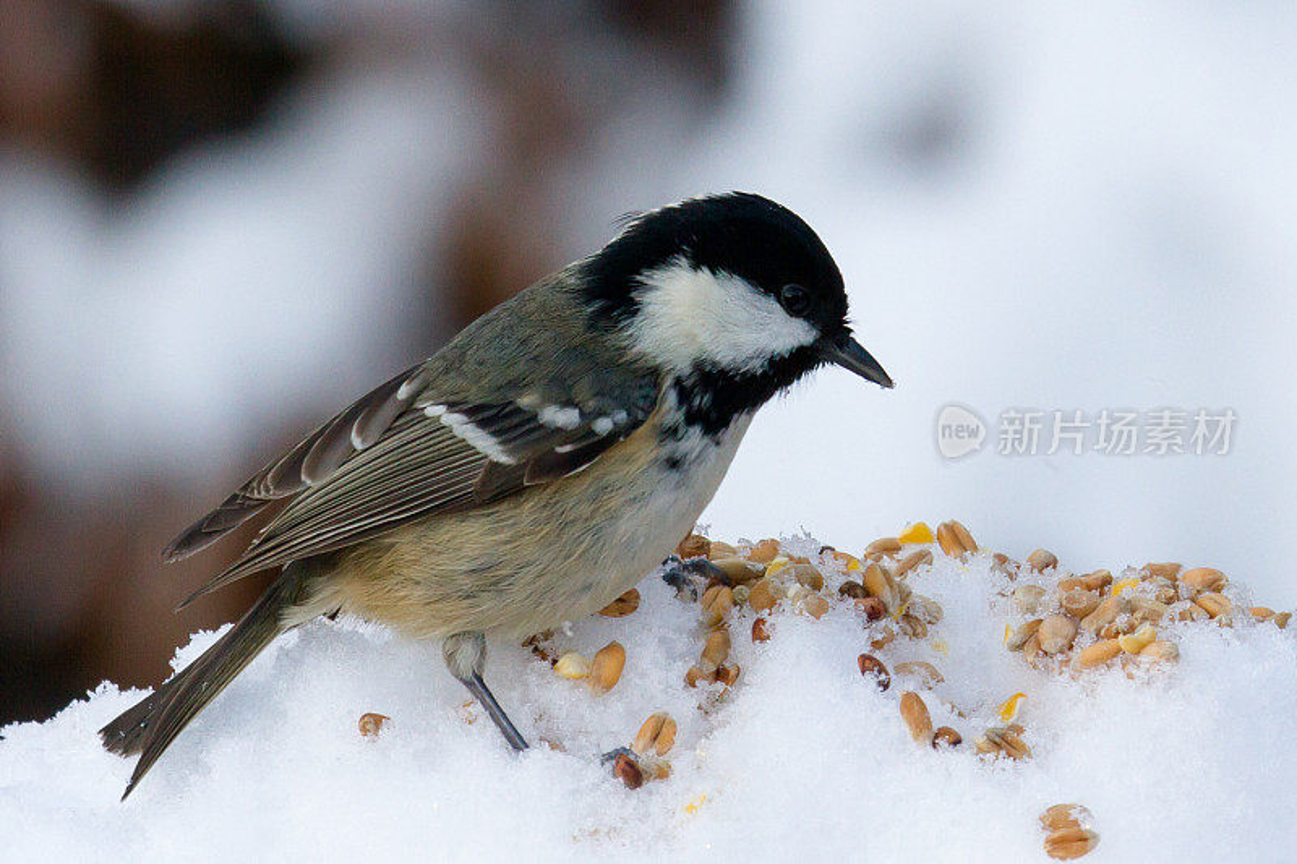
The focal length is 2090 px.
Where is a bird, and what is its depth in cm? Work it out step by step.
Location: (529, 451)
Endpoints: (101, 736), (827, 250)
Size in pixels = √((827 - 101)² + (736 - 250)²) = 874 px
Real size ≈ 10.8 cm
Depth = focal length · real size / size in pixels = 2090 · 10.8 / 874 = 25.8 cm
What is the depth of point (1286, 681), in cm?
23.0
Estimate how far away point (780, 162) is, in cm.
37.4
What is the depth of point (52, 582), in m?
0.293
